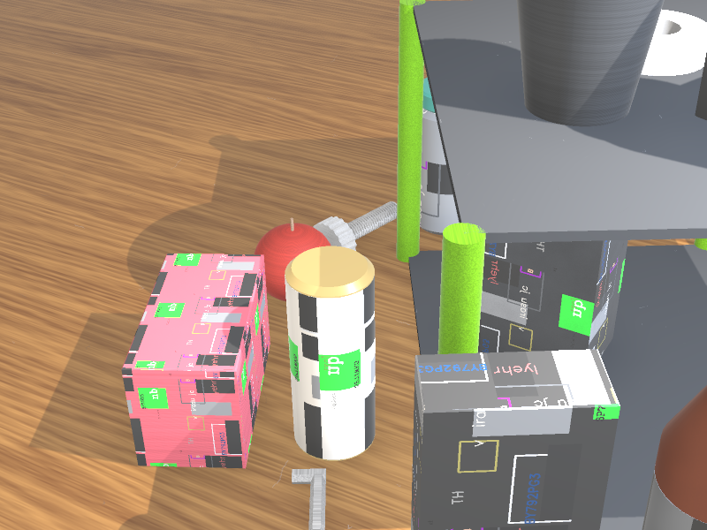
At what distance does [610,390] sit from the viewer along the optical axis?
42.0 cm

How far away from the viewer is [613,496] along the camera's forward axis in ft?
1.985

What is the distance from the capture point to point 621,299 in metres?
0.781

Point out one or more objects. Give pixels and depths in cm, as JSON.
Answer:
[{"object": "bolt", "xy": [357, 227], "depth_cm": 84.4}, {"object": "can", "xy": [331, 351], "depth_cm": 58.9}]

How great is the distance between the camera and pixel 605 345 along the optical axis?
72.4cm

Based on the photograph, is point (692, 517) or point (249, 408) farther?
point (249, 408)

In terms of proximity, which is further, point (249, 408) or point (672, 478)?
point (249, 408)

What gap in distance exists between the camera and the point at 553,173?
1.638 ft

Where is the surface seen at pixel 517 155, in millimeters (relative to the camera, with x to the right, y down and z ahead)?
(84, -56, 517)

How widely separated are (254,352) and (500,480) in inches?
10.54

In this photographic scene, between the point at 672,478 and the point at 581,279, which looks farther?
the point at 581,279

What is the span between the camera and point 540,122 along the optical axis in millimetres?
551

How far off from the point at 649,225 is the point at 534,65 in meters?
0.128

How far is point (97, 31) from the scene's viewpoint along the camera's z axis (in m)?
1.337

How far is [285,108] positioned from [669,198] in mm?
692

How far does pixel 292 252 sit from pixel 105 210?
0.817 feet

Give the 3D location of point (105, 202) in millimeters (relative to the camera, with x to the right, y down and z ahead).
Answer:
(-231, -58, 936)

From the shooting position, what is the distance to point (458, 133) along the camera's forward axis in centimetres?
54.0
